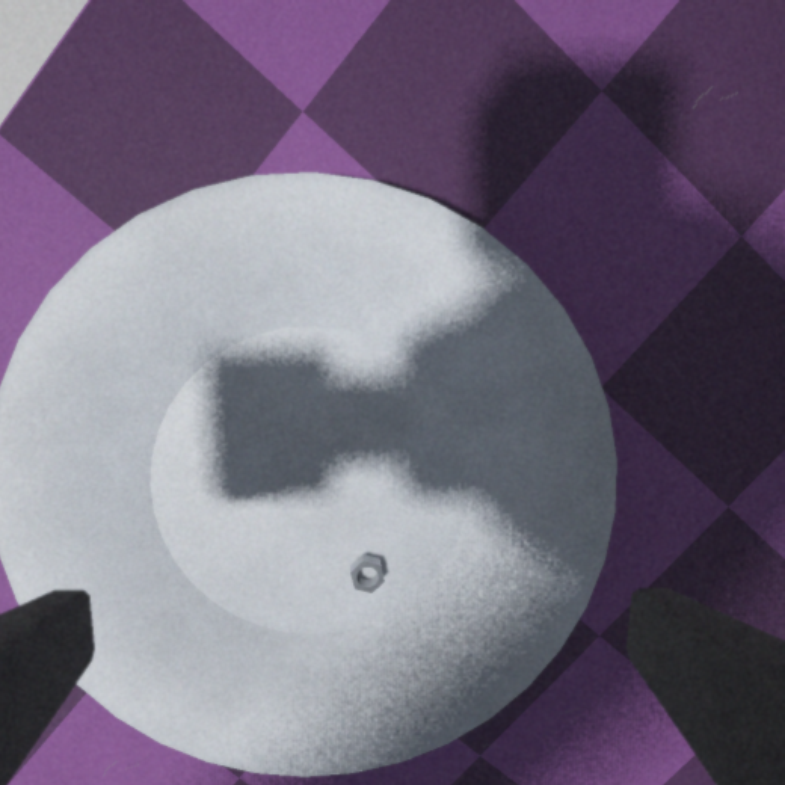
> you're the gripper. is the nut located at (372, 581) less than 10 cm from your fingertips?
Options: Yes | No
Yes
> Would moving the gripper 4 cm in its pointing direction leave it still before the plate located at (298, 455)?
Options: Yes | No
Yes
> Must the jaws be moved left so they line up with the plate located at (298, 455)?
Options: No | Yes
Yes
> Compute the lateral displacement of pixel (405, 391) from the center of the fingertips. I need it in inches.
Right 0.5 in.
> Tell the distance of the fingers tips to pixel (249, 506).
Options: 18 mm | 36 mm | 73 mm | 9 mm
73 mm
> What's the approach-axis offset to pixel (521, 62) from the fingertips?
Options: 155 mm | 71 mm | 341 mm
71 mm
